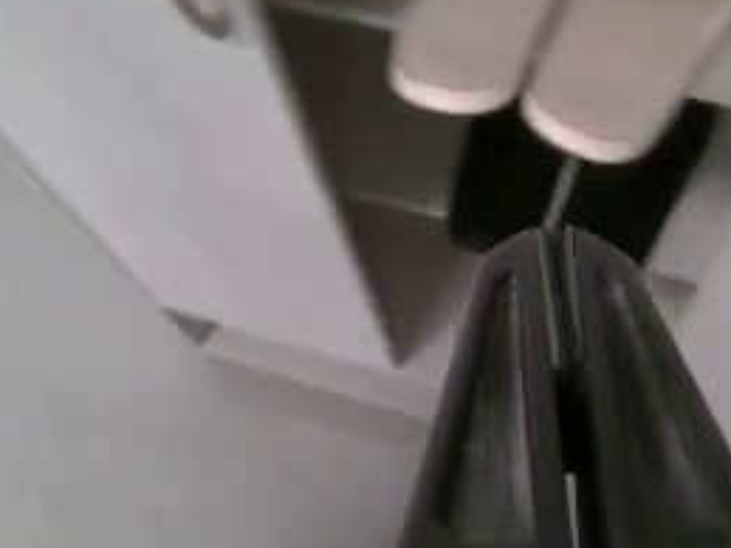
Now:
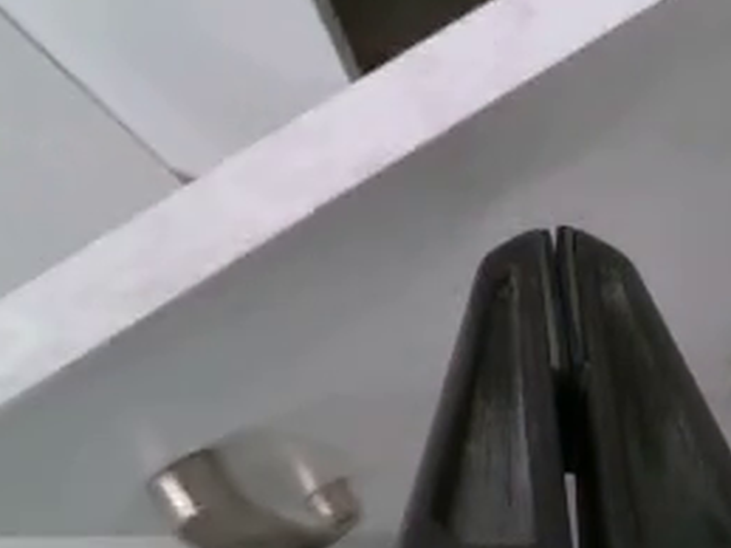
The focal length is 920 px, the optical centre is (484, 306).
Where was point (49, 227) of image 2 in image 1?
[40, 369]
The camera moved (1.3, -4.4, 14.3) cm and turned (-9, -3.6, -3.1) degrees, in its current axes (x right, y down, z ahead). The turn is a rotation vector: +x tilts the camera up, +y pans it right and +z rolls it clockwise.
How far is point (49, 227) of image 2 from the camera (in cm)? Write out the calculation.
In image 1: (40, 369)
Lens distortion: small
With the camera's turn undone = (40, 369) rotated by (9, 3.6, 3.1) degrees = (109, 202)
Disparity in x = 109 − 49 = 60 px
Pixels from centre = 109 − 484 = -375 px
Depth = (focal length × move right − pixels from centre × move ahead) / disparity = (920 × 1.3 − (-375) × 14.3) / 60 = (1196 − (-5362.5)) / 60 = 6558.5 / 60 = 109.3 cm
